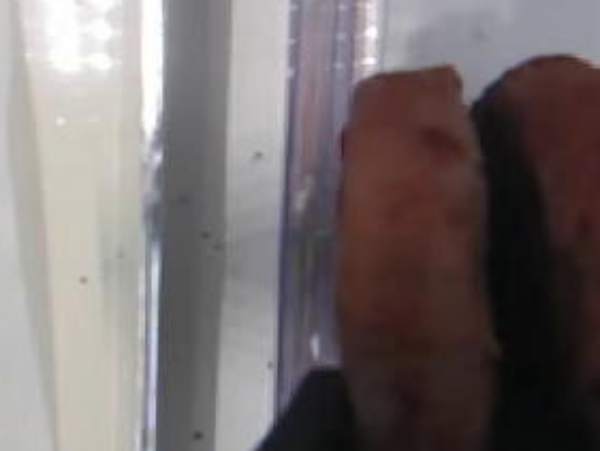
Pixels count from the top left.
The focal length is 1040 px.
Give me the direct distance from point (370, 184) to point (526, 122). Use metres. roughly 0.028 m
Give me the direct distance from point (212, 33) to point (7, 274). Use metres. roughly 0.056 m
Give me the direct distance from point (295, 270) to point (139, 157). Use metres. roughly 0.034 m
